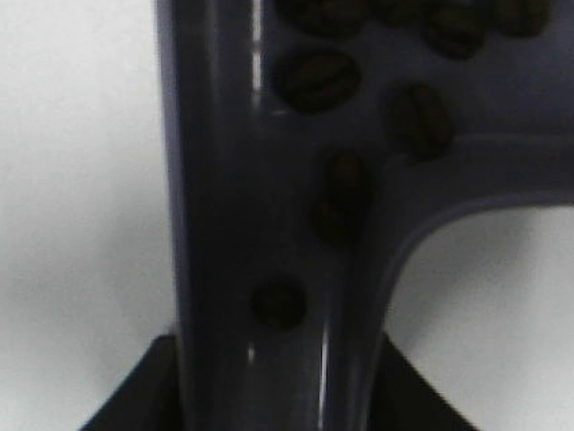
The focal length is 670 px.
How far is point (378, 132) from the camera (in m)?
0.119
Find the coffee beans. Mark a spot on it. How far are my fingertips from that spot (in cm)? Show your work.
Where the fingertips would meet: pixel (265, 383), depth ≈ 12.1 cm
Coffee beans: pixel (316, 76), depth ≈ 11.2 cm
Forward = object depth - fingertip depth = 11.2 - 12.1 = -0.9 cm
Right of the fingertips ≈ 0.9 cm
Down from the fingertips ≈ -5.4 cm
Distance = √(forward² + right² + down²) = √((-0.9)² + 0.9² + (-5.4)²) = 5.5 cm
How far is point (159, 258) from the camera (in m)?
0.120
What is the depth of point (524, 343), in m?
0.125
